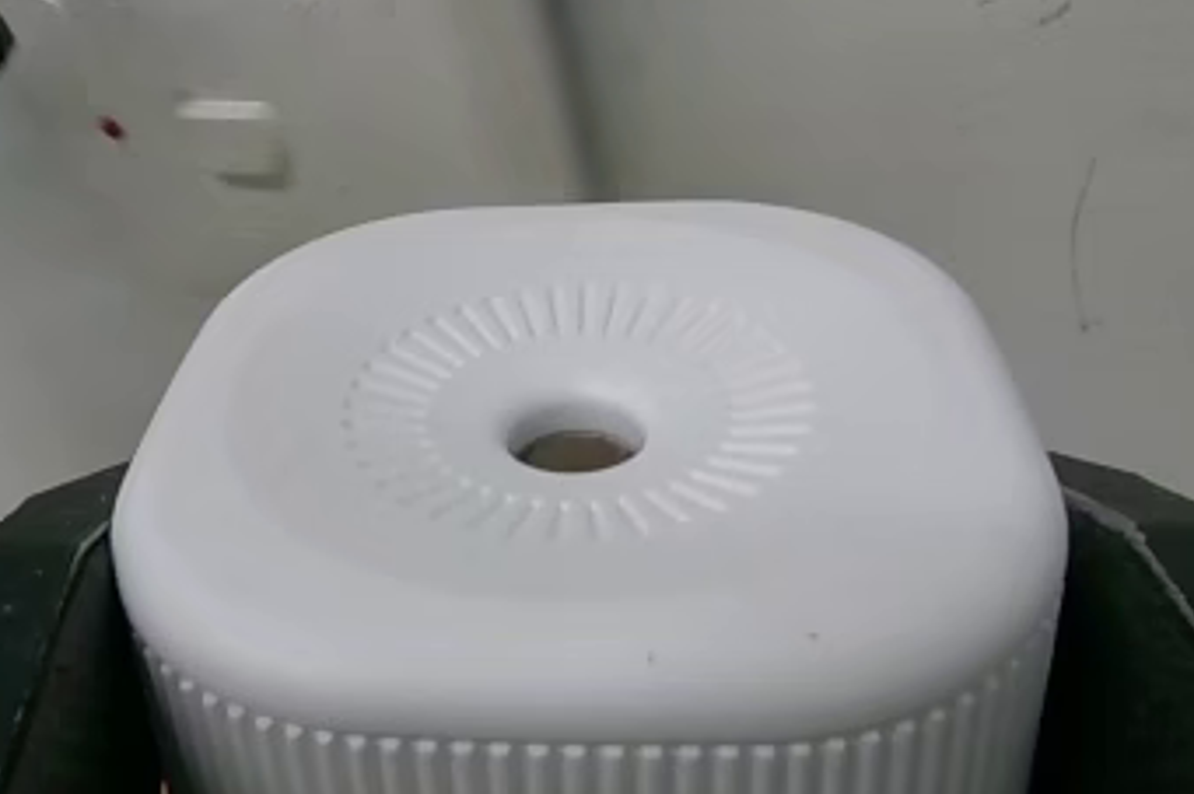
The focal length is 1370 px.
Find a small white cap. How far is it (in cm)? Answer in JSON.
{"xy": [604, 774], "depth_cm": 6.6}
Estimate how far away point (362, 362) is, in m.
0.093
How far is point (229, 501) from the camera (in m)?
0.078
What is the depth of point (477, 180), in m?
0.195
